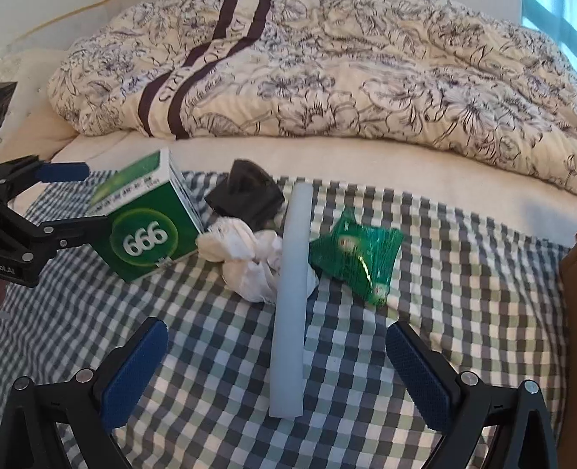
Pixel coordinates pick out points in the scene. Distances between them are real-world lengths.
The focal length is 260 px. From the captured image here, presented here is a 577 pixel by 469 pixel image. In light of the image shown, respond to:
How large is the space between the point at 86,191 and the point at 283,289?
0.390m

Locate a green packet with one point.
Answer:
(357, 253)

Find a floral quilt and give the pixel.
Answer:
(321, 65)

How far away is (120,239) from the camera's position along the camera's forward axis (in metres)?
0.184

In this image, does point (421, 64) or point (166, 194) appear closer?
point (166, 194)

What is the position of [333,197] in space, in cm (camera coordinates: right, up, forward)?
(4.5, 3.7, 25.9)

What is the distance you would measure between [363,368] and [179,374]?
0.424 feet

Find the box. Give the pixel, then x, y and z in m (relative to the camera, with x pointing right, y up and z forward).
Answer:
(146, 223), at (-0.112, 0.010, 0.187)

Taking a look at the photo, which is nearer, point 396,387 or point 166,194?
point 396,387

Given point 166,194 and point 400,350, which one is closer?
point 400,350

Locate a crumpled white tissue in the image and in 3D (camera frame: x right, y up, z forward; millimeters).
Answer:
(248, 257), at (-29, -17, 191)

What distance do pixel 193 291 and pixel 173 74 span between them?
1.563 ft

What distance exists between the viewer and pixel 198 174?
12.38 inches

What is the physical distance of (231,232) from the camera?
0.191m

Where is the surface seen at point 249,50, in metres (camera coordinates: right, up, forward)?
(-0.082, 0.413, 0.479)

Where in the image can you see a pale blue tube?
[291, 300]

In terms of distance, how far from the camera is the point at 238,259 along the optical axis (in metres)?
0.189

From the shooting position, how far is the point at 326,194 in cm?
26.4

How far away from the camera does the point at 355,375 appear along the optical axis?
0.151 m

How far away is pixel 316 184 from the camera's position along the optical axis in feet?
0.891

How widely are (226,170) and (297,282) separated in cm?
20.7

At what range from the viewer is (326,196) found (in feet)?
0.862
